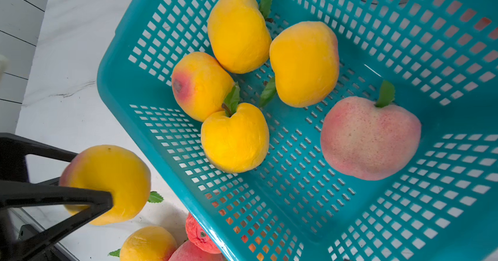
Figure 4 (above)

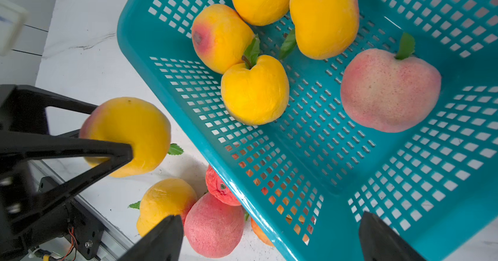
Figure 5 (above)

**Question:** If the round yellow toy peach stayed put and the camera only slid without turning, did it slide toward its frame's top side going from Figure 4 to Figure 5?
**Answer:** no

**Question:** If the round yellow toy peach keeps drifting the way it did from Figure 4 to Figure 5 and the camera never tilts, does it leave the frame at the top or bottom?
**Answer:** top

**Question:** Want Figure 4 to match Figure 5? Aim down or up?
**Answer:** down

